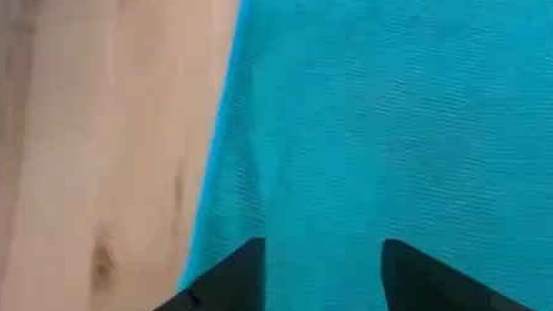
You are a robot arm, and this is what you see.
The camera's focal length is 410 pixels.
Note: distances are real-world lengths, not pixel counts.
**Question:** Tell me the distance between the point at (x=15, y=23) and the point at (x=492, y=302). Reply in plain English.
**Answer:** The segment joining the point at (x=15, y=23) and the point at (x=492, y=302) has a length of 0.210 m.

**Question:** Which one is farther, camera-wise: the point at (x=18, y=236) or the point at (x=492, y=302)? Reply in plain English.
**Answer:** Given the point at (x=18, y=236) and the point at (x=492, y=302), the farther one from the lens is the point at (x=18, y=236).

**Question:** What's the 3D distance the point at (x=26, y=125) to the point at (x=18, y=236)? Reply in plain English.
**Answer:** The direct distance between the point at (x=26, y=125) and the point at (x=18, y=236) works out to 0.046 m.

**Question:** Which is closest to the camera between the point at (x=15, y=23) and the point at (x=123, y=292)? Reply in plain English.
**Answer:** Of the two, the point at (x=15, y=23) and the point at (x=123, y=292), the one nearest the camera is the point at (x=123, y=292).

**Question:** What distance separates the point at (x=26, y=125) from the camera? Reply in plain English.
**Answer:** The distance between the lens and the point at (x=26, y=125) is 0.169 m.

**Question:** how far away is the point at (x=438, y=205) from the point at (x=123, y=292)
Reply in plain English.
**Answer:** A string stretched from the point at (x=123, y=292) to the point at (x=438, y=205) would measure 0.125 m.

